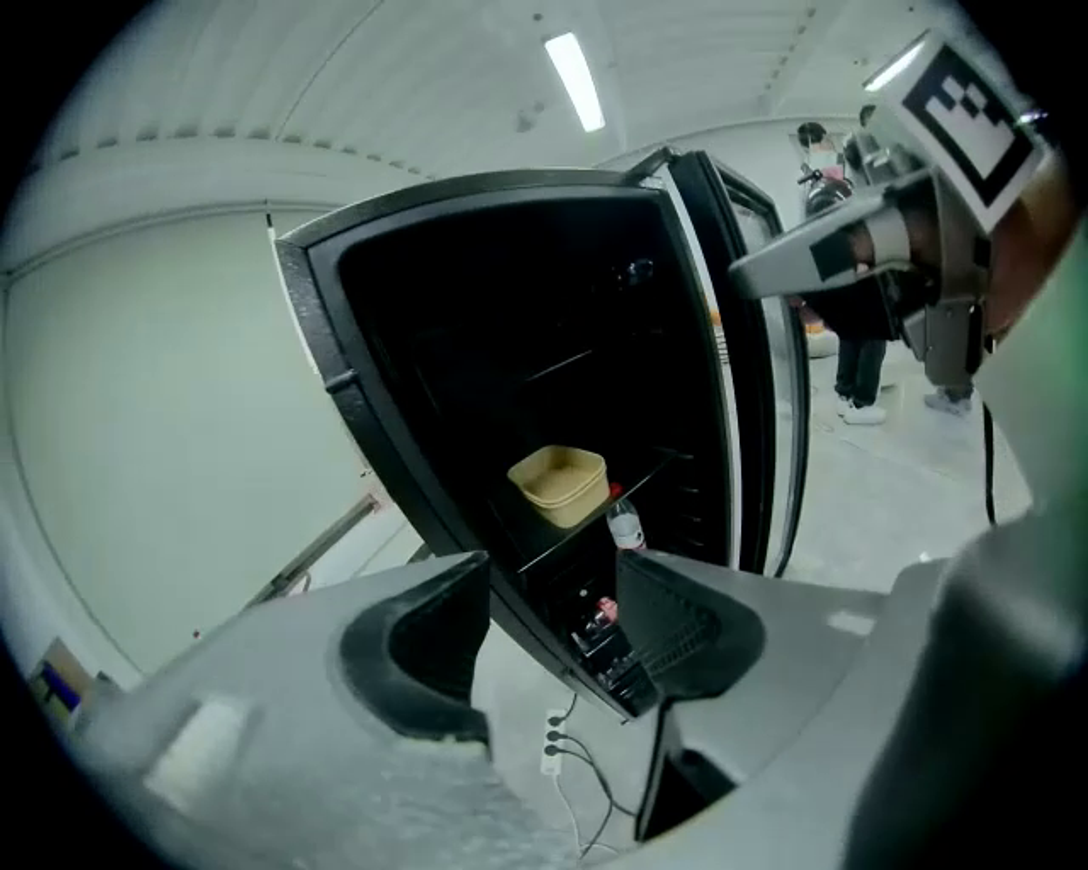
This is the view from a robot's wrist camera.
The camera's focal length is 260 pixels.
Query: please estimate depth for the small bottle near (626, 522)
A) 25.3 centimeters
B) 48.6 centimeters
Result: B) 48.6 centimeters
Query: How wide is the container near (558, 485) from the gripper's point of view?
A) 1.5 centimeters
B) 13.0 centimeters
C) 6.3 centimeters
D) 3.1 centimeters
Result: B) 13.0 centimeters
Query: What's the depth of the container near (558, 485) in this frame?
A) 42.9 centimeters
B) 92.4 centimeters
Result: A) 42.9 centimeters
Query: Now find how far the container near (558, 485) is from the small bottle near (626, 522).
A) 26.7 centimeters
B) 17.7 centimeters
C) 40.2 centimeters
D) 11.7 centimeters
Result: B) 17.7 centimeters
